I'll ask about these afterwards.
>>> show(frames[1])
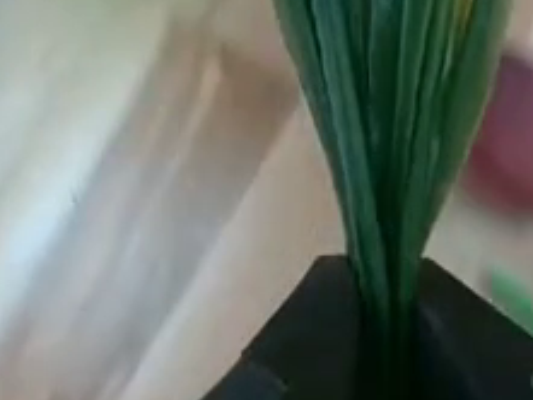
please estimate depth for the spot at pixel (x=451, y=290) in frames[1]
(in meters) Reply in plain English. The estimated depth of the spot at pixel (x=451, y=290) in frames[1] from the camera is 0.094 metres.
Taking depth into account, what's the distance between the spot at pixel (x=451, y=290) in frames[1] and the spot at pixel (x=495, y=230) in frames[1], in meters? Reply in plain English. Taking depth into account, the spot at pixel (x=451, y=290) in frames[1] and the spot at pixel (x=495, y=230) in frames[1] are 0.116 metres apart.
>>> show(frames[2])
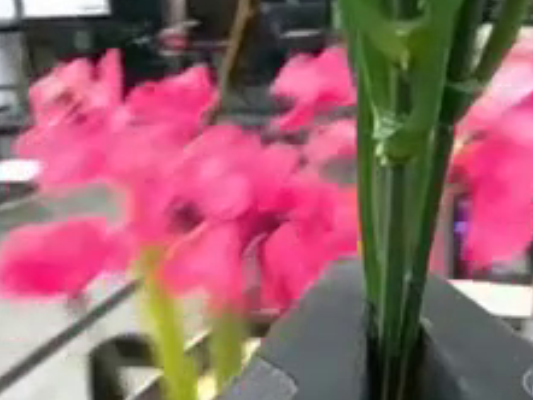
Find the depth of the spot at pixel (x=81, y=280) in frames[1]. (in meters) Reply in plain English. The camera is separated from the spot at pixel (x=81, y=280) in frames[1] by 0.197 metres.
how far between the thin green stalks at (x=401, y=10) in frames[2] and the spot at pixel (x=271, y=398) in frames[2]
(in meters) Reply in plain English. Going straight from the thin green stalks at (x=401, y=10) in frames[2] to the spot at pixel (x=271, y=398) in frames[2] covers 0.038 metres.
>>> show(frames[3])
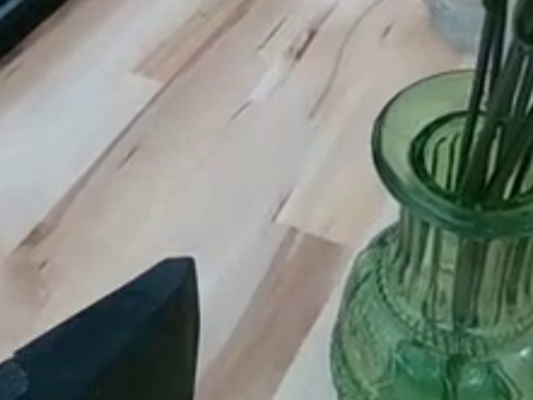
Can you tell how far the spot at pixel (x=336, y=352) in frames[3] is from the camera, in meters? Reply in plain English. The spot at pixel (x=336, y=352) in frames[3] is at a depth of 0.239 metres.
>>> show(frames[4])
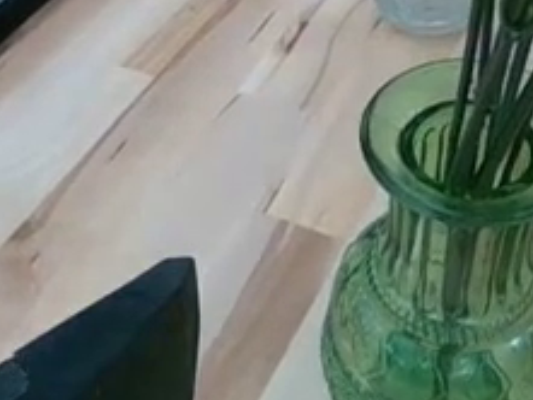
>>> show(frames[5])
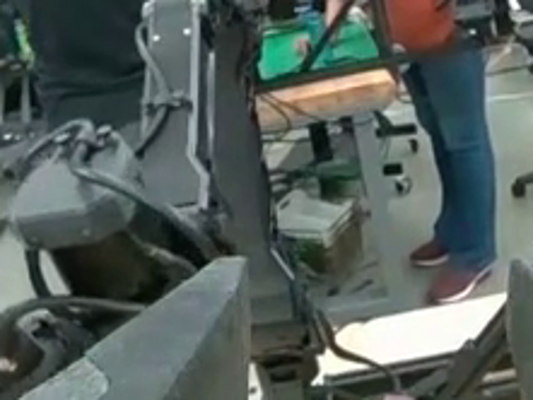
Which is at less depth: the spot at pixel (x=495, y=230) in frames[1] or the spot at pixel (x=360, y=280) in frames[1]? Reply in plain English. Of the spot at pixel (x=495, y=230) in frames[1] and the spot at pixel (x=360, y=280) in frames[1], the shallower in depth is the spot at pixel (x=360, y=280) in frames[1].
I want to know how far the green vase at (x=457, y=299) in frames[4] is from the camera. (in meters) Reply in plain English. The green vase at (x=457, y=299) in frames[4] appears at a camera distance of 0.194 metres.
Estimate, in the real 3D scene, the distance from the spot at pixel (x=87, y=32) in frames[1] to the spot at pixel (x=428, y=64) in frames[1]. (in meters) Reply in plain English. The actual distance between the spot at pixel (x=87, y=32) in frames[1] and the spot at pixel (x=428, y=64) in frames[1] is close to 0.141 metres.
